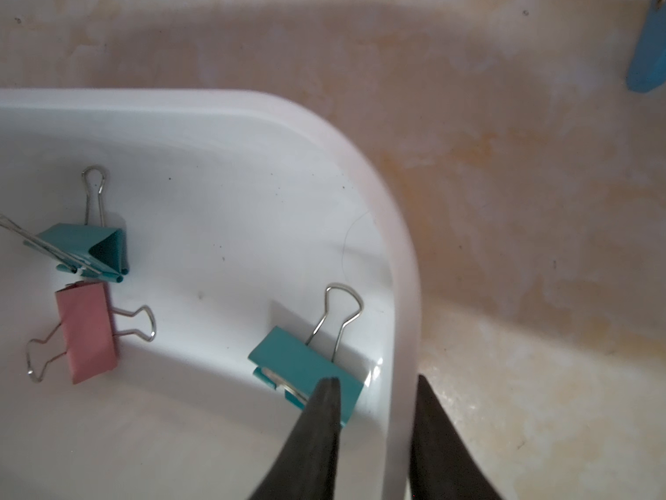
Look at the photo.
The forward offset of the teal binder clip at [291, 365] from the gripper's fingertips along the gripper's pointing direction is 3.8 cm.
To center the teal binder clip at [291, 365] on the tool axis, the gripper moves 3.6 cm to the left and 2.9 cm down.
